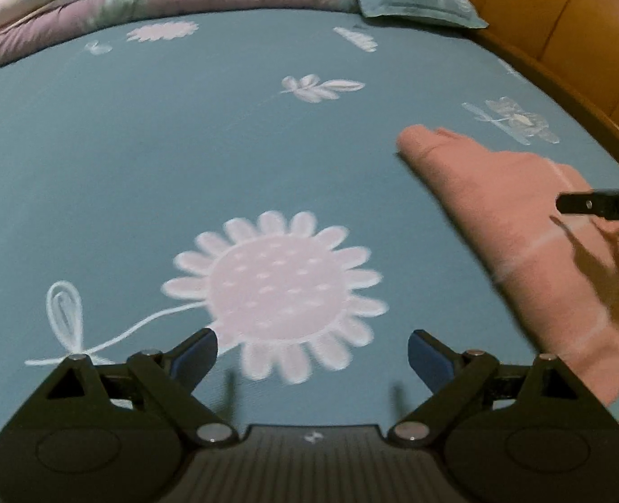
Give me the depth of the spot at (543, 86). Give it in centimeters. It's 66.1 cm away.
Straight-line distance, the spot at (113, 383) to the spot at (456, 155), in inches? The distance is about 12.7 in.
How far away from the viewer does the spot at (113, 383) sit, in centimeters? Somewhere near 8.1 cm.
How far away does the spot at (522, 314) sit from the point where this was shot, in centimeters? The depth is 22.8 cm.
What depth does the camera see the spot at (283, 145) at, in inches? Around 12.6 in.
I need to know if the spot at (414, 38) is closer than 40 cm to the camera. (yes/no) no
